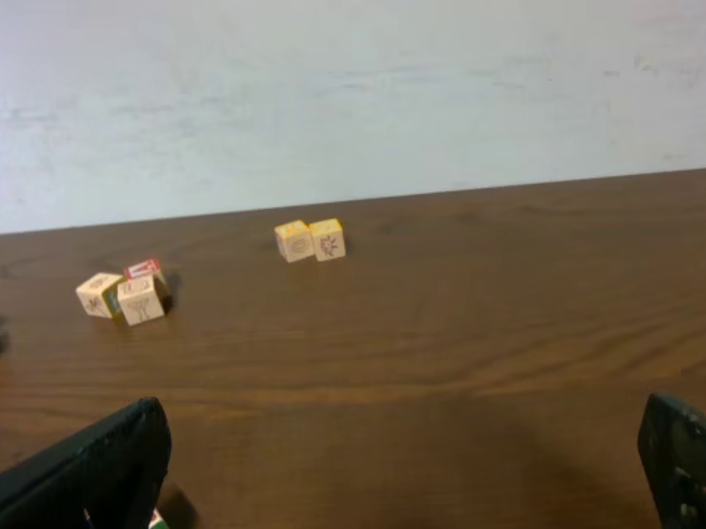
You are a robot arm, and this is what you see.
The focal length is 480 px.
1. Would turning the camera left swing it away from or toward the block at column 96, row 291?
Toward.
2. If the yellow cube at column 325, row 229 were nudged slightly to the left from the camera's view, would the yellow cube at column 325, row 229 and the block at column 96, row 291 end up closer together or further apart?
Closer together.
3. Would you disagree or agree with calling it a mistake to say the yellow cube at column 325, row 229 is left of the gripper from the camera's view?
Disagree.
